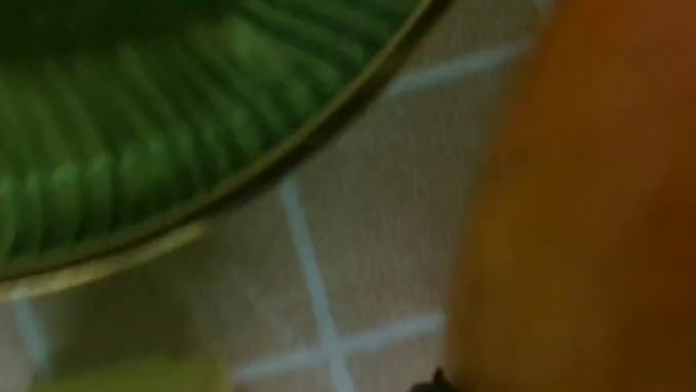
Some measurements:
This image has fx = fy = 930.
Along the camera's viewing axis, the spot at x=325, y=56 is 13 cm out.
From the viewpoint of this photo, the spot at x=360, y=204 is 17 cm away.
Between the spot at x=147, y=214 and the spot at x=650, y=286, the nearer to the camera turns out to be the spot at x=650, y=286.
